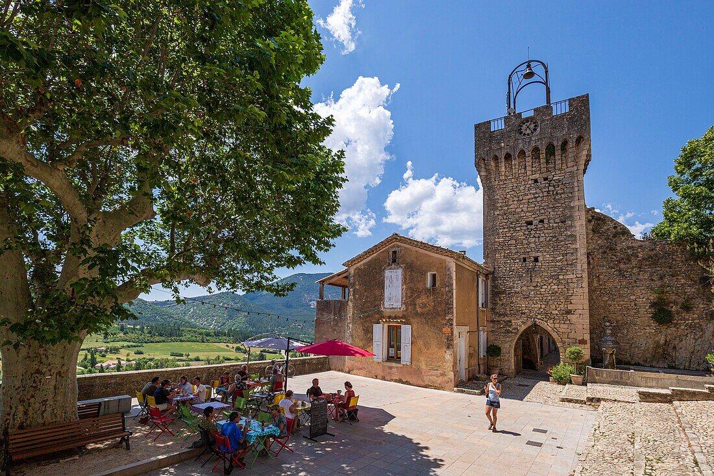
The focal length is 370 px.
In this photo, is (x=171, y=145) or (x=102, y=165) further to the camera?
(x=102, y=165)

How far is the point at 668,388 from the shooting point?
14.0m

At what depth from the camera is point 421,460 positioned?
757 centimetres

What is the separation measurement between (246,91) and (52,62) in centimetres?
266

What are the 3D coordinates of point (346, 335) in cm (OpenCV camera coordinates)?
(-51, 489, 1856)

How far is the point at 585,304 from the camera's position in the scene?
17.5 meters

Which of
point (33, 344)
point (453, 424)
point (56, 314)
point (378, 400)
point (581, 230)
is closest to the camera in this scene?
point (56, 314)

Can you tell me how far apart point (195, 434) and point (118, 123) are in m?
6.71

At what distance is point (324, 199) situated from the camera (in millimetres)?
9156

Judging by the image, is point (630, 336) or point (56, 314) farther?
point (630, 336)

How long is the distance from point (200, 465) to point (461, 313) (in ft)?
39.9

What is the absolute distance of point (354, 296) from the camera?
1872 cm

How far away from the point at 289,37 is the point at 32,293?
8.03m

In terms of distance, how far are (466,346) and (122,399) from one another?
13.4 meters

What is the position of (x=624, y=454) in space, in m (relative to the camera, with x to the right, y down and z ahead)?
(5.50, 4.46, 7.61)

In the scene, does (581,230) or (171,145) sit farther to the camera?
(581,230)

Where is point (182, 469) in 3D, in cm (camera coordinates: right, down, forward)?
(-318, 422, 673)

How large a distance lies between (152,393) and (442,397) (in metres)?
9.82

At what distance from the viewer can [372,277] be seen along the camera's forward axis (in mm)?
18281

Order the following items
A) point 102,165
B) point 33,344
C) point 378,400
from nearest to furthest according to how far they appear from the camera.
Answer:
point 33,344, point 102,165, point 378,400

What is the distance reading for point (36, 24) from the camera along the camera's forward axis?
6.03 metres

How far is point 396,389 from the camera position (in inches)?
597

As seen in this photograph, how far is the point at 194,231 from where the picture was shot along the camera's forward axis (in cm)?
688
